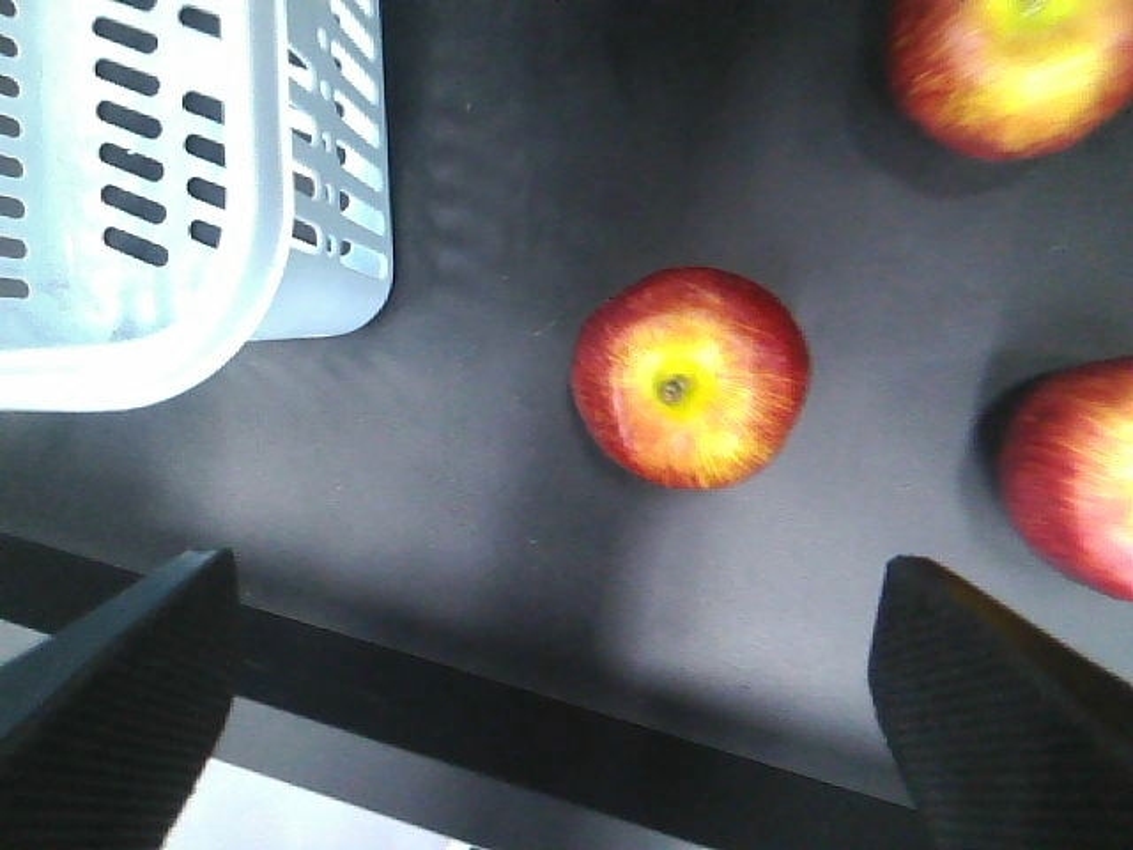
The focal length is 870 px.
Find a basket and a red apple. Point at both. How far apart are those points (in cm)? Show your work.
Basket: pixel (195, 199), depth ~ 35.8 cm
Red apple: pixel (1068, 441), depth ~ 26.6 cm
Offset across the image ~ 31.9 cm
Depth offset = 35.8 - 26.6 = 9.2 cm
Straight-line distance = sqrt(offset across the image**2 + depth offset**2) = sqrt(31.9**2 + 9.2**2) = 33.2 cm
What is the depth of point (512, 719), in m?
0.32
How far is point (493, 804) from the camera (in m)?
0.28
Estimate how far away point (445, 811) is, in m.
0.28
